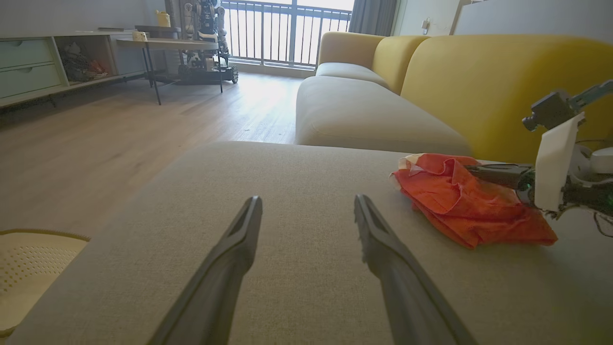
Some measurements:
- Find the pale wooden floor and give the pixel. Answer "not visible" if you can't see it.
- (258, 95)
